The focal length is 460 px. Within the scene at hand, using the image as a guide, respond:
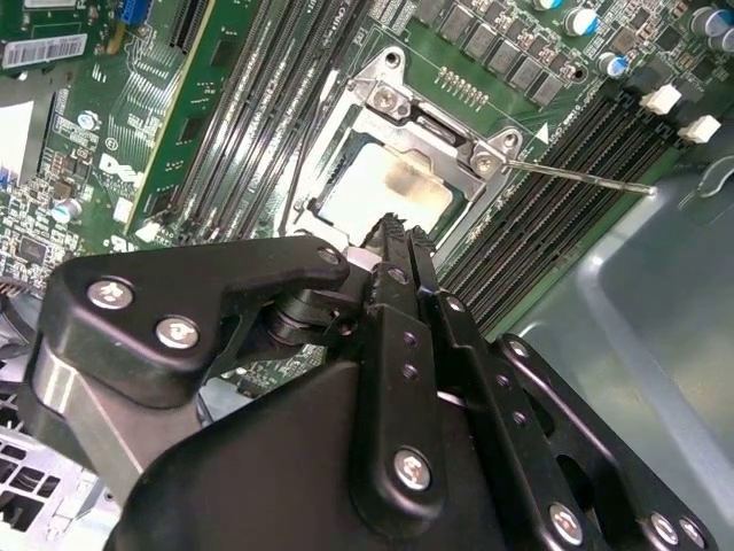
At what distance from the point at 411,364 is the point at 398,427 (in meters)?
0.02

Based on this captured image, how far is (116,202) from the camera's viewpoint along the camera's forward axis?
0.20 meters

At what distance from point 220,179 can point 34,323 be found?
0.15 m

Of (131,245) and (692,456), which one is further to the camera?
(131,245)

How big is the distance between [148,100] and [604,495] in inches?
7.67

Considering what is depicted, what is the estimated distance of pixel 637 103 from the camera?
0.541 feet

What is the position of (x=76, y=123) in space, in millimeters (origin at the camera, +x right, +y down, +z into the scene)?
(-118, -61, 184)

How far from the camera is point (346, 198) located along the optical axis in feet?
0.62

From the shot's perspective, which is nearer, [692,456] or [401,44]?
[692,456]

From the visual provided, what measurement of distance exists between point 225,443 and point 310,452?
1.2 cm

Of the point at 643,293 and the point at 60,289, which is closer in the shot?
the point at 60,289

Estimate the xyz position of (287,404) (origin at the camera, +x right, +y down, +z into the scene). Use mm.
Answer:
(-12, 20, 71)

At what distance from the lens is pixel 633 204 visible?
19.4 centimetres

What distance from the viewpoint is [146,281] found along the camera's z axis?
74 mm

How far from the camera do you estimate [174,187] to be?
0.18 m

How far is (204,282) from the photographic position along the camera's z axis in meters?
0.08

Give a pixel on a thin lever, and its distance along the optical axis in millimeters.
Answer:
(579, 176), 185 millimeters

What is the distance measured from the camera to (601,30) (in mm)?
159
